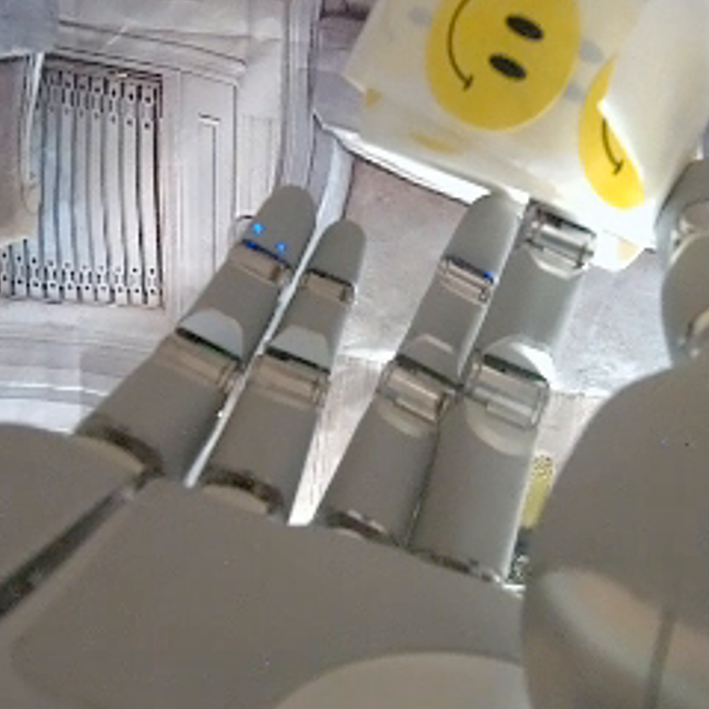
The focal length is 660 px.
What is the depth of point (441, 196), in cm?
56.6
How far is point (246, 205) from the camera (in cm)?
56.0
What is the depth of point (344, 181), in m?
0.554
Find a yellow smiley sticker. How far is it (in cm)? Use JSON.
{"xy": [503, 39], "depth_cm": 12.1}
